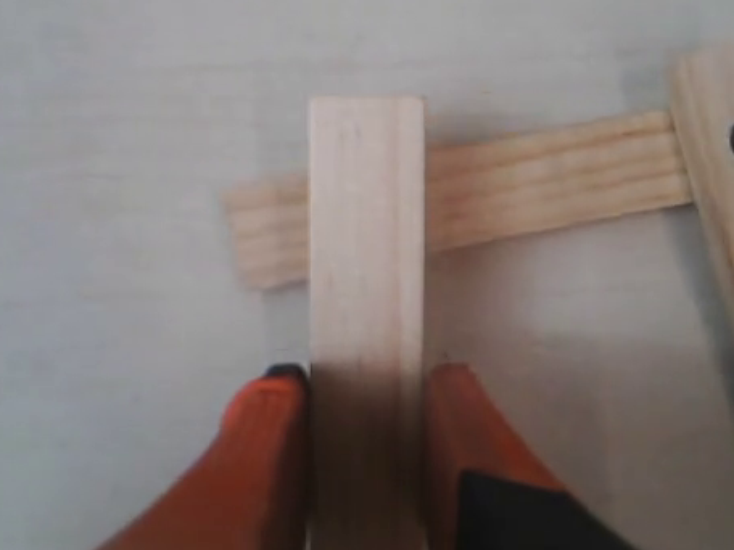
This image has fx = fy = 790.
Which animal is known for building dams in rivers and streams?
The beaver
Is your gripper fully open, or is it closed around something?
Closed around a wooden block
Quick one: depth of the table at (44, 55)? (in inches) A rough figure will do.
5
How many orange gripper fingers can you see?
I can see two orange gripper fingers.
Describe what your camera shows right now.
I see a plain wooden block upright in the middle of the view, between my orange and black gripper fingers. Behind it, another wooden piece lies at a slight angle on a pale grey surface, and part of a third wooden piece shows at the right edge. The picture is somewhat blurry.
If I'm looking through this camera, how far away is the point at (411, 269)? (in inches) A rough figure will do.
4
